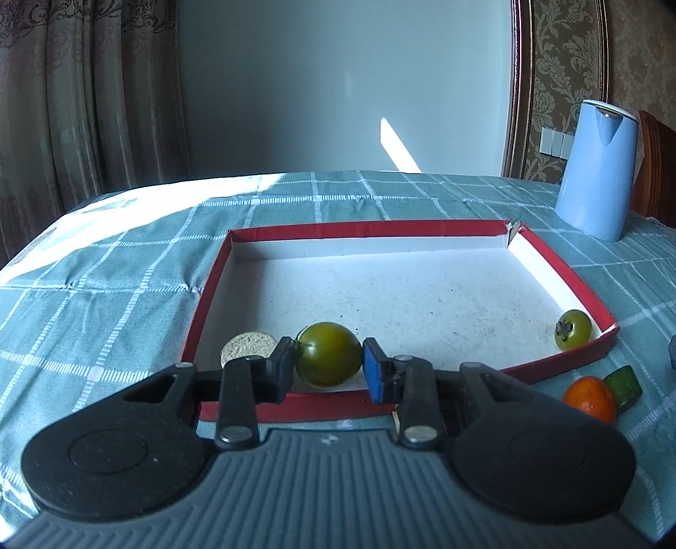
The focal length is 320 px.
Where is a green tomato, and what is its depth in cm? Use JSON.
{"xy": [327, 354], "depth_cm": 14.0}
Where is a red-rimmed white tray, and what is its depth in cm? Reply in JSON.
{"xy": [422, 230], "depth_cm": 31.1}
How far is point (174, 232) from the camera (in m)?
0.362
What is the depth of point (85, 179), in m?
0.633
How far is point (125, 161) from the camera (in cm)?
77.9
